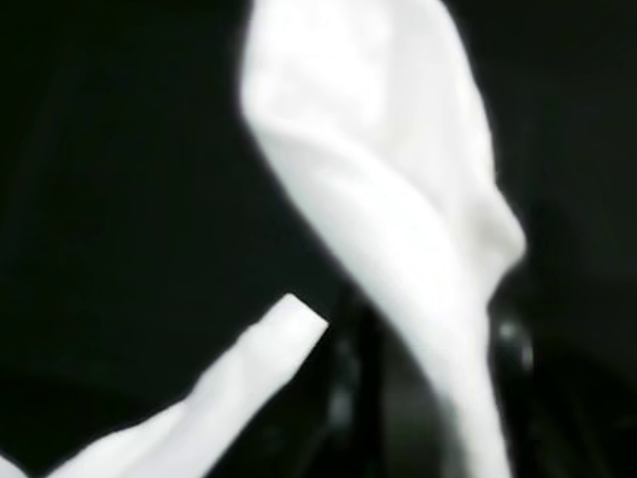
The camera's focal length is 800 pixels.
1. How far does the camera sit from point (557, 61)?
A) 0.367 meters B) 0.080 meters C) 0.171 meters D) 0.037 meters
A
2. What's the depth to point (563, 289)?
A) 0.184 meters B) 0.321 meters C) 0.561 meters
B
3. How far is it from point (159, 136) over to point (146, 362)?
A) 0.210 meters B) 0.101 meters
B
4. If you stretched a string from point (563, 289) straight to point (251, 236), how long would it be?
A) 0.360 meters B) 0.131 meters C) 0.217 meters D) 0.079 meters
B
5. Point (59, 172) is how far from point (557, 61)?
A) 0.361 meters B) 0.224 meters
B
6. Estimate the distance between the camera and point (251, 236).
A) 0.342 meters B) 0.175 meters
A
